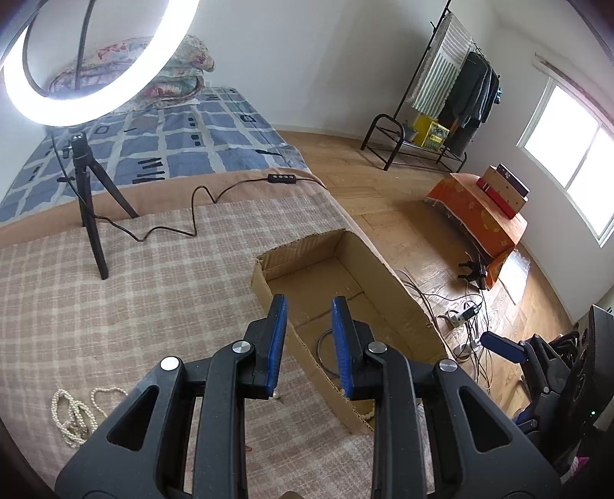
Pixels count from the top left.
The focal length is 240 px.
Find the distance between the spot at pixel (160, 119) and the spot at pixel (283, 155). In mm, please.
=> ~511 millimeters
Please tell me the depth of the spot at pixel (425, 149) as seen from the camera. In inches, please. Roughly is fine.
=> ~75 inches
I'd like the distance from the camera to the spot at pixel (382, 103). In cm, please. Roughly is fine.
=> ~184 centimeters
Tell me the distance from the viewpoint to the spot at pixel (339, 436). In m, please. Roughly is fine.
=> ~0.21 meters
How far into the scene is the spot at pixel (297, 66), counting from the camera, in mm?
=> ~1296 millimeters
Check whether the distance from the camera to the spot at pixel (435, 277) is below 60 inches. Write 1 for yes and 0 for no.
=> 1
